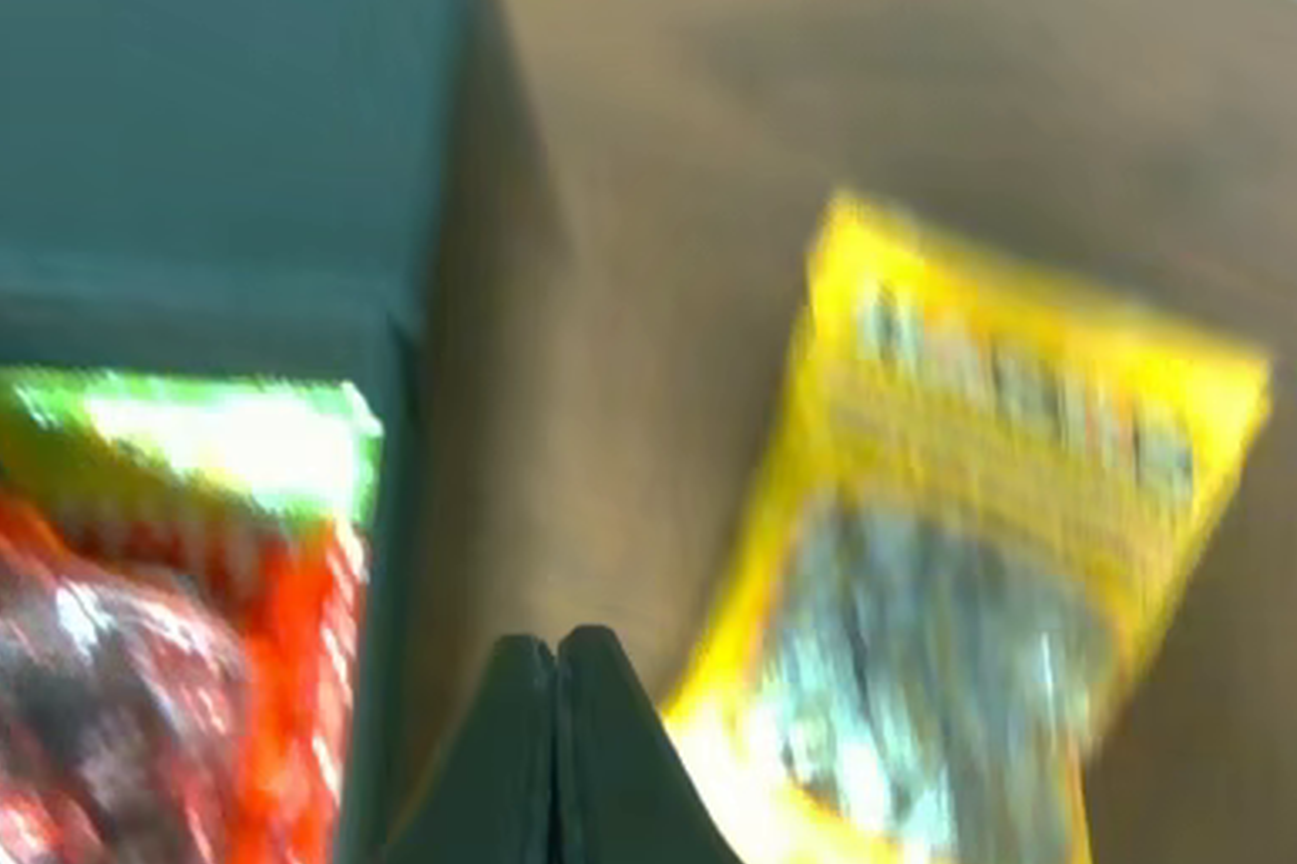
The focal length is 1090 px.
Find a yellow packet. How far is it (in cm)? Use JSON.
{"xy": [1023, 418], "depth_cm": 27.0}
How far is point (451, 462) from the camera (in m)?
0.277
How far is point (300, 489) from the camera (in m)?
0.227
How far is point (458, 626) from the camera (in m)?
0.263
